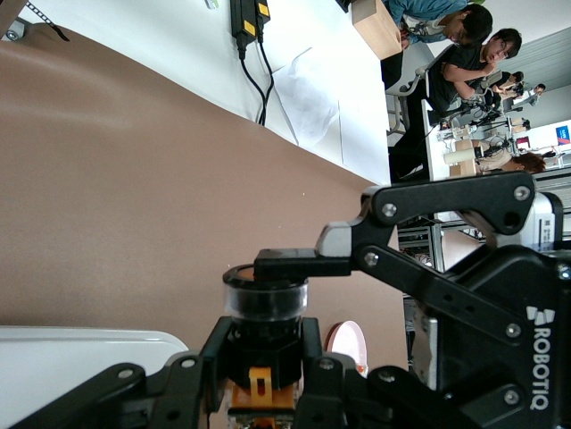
[request] Please verify whether the lens is less than 26 cm from point column 147, row 60. (Y/N)
[reply] N
[request] Which of these two is further from the camera: point column 202, row 31, point column 282, row 84? Answer in a sentence.
[reply] Point column 282, row 84 is deeper.
[request] If you measured from the camera, would point column 305, row 179 or point column 423, row 300 be closer? Tell me briefly.
[reply] Should be point column 423, row 300.
[request] Next, the distance between point column 423, row 300 and point column 64, row 359. Answer in a sentence.
[reply] The distance is about 25.4 cm.
